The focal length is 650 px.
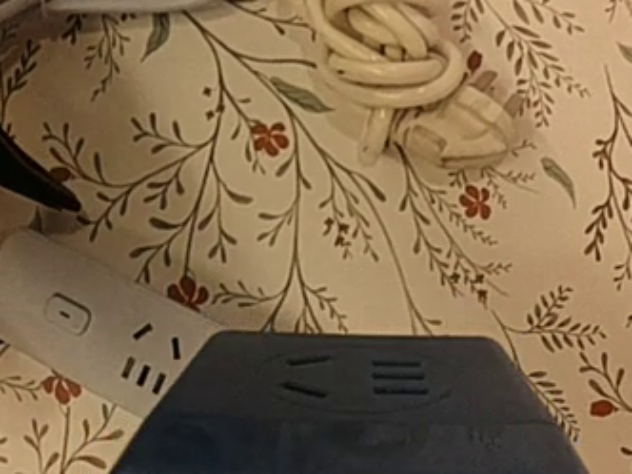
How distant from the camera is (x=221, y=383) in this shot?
0.313ft

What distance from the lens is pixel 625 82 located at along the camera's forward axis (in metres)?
0.267

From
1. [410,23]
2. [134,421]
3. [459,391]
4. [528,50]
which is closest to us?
[459,391]

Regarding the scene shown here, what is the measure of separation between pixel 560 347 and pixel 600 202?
6.4 cm

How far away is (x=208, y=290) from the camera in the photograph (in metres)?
0.256

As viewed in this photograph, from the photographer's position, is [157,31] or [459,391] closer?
[459,391]

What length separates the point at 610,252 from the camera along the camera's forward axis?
0.841ft

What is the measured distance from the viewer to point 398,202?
0.260m

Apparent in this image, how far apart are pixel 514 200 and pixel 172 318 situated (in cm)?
14.4

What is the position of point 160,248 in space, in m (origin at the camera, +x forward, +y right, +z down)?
(0.258, -0.063, 0.005)

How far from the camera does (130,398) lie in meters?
0.228

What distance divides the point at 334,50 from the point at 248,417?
0.572 feet

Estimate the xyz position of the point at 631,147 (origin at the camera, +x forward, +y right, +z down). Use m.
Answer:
(0.263, 0.139, -0.039)

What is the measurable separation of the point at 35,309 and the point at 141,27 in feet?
0.429

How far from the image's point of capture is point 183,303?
0.255 m

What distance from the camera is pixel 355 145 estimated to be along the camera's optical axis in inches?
10.37

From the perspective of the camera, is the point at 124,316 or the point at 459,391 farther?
the point at 124,316

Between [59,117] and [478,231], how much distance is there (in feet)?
0.607

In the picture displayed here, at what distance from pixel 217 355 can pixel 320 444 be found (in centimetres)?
3.6

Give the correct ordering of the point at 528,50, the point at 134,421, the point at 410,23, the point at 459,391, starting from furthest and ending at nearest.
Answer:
the point at 528,50
the point at 134,421
the point at 410,23
the point at 459,391

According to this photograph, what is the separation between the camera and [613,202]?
10.21 inches

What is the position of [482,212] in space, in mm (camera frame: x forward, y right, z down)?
(259, 68, -10)
